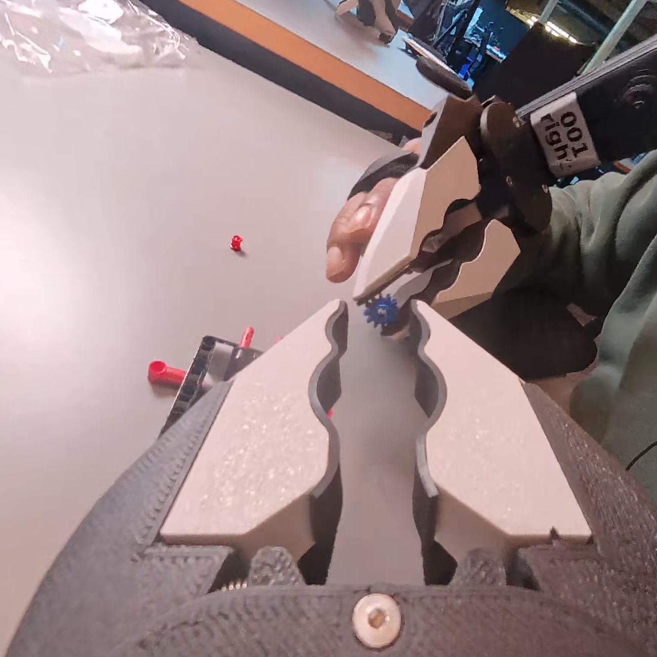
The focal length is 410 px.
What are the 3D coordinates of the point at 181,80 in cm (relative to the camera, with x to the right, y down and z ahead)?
(-14.9, -26.1, 46.9)

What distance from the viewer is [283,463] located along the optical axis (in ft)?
0.250

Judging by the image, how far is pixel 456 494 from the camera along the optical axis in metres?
0.066

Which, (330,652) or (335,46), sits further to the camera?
(335,46)

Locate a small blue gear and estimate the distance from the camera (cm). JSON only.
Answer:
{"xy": [382, 309], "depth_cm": 15.0}

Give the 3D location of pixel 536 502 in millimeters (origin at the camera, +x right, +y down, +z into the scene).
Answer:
(36, 30, 63)

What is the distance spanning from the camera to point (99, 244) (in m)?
0.249

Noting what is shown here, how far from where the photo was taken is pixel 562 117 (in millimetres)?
202

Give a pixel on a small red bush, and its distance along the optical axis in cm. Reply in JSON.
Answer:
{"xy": [237, 243], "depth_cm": 28.7}

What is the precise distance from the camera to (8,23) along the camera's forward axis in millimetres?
377

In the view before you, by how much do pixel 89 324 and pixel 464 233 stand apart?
0.187 meters

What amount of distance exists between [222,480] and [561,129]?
0.780ft

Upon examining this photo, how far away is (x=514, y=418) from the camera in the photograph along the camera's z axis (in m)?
0.080

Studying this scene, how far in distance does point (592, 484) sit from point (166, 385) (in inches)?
7.03

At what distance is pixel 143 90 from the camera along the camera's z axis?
1.359ft

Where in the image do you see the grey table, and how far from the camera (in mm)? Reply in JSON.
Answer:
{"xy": [53, 199], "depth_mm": 261}

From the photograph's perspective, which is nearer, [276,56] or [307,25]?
[276,56]

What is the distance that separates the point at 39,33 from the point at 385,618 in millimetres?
498

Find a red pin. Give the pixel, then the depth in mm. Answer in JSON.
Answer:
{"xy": [165, 373], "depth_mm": 194}

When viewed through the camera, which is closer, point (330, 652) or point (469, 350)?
point (330, 652)

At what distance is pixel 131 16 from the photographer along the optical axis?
462mm
